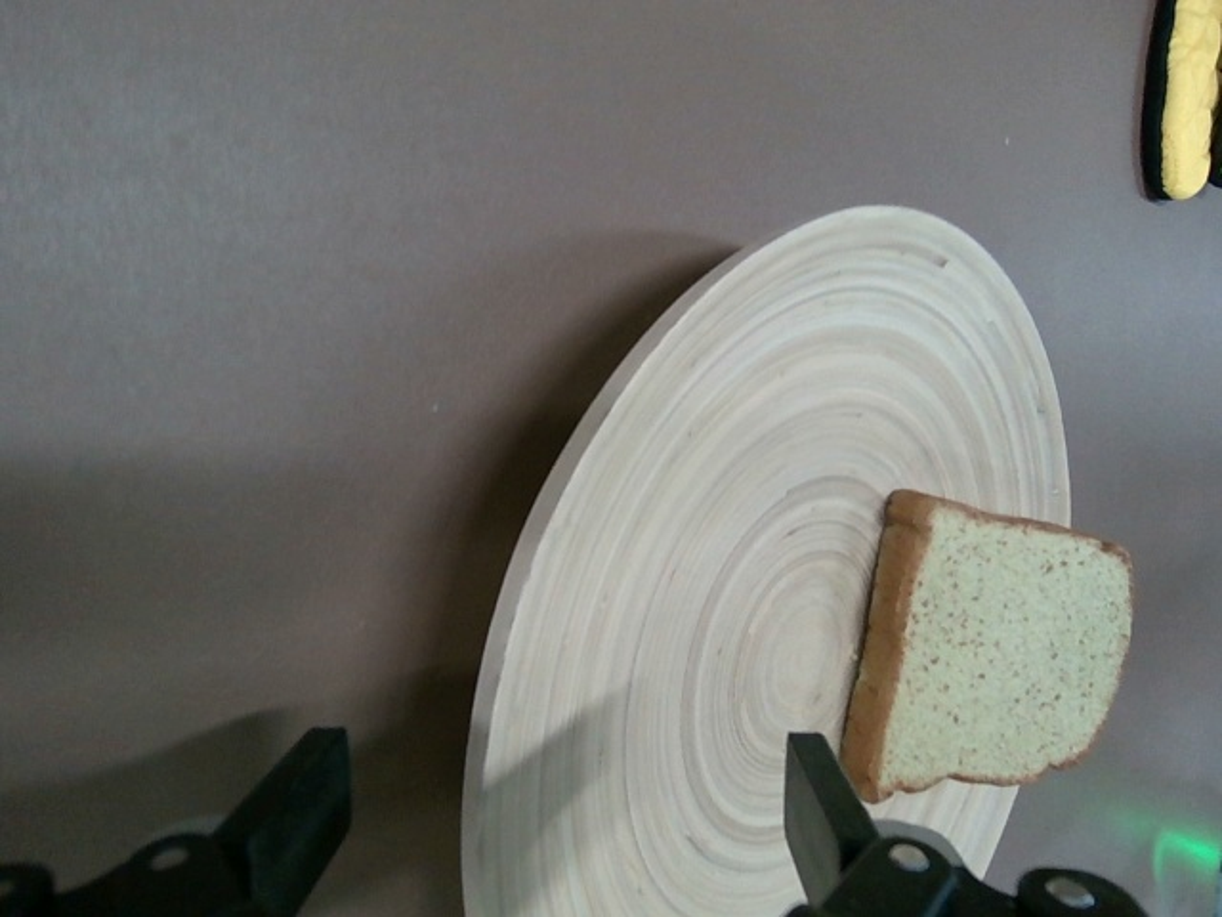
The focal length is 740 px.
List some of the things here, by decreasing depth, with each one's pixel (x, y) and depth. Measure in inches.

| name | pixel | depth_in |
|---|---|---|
| yellow and black sponge | [1180, 98] | 17.1 |
| bread slice | [995, 648] | 11.4 |
| round wooden plate | [686, 591] | 8.4 |

